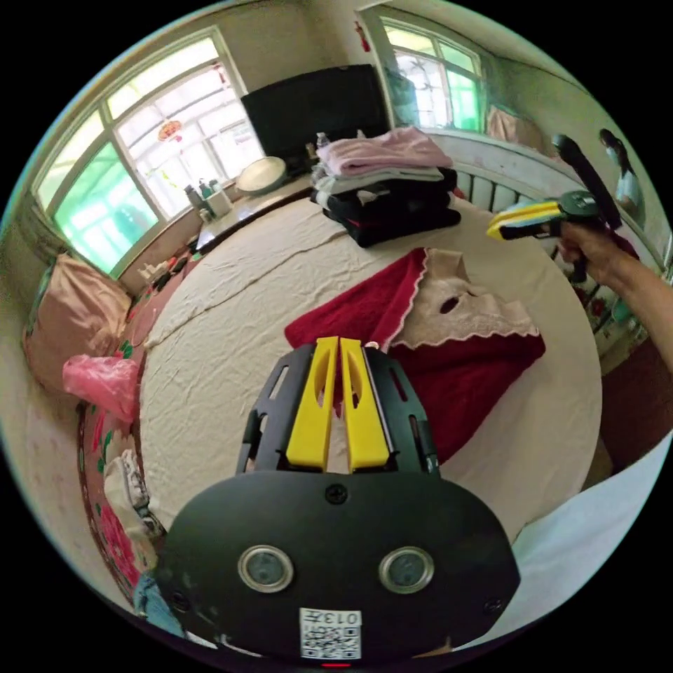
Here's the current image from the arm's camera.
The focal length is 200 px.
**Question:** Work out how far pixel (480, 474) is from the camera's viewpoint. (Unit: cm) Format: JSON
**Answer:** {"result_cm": 20.1}

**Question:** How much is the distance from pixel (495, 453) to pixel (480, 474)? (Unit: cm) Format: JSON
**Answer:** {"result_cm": 4.1}

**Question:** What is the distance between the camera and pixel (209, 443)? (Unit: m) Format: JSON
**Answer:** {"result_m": 0.313}

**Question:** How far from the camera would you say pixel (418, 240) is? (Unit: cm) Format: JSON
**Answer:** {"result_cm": 49.2}

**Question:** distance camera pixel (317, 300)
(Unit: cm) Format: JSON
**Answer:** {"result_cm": 44.4}

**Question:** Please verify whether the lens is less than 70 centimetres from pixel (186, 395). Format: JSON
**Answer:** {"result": true}

